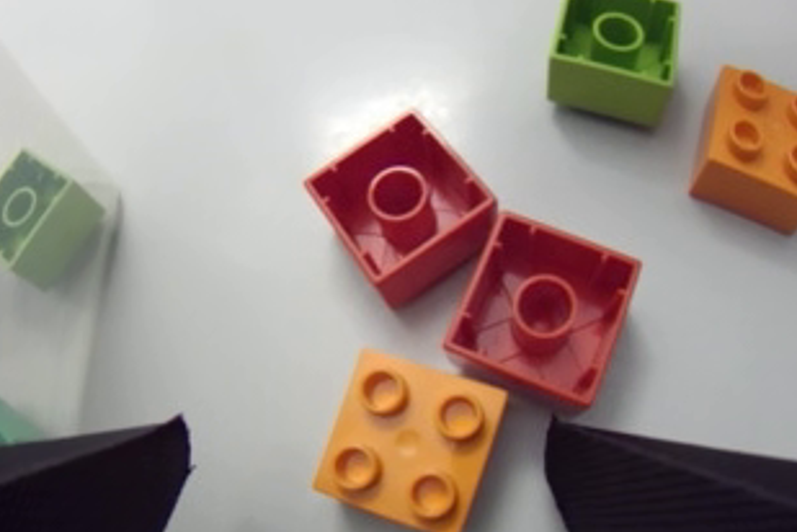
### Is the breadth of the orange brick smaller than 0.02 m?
no

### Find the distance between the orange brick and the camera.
around 0.112 m

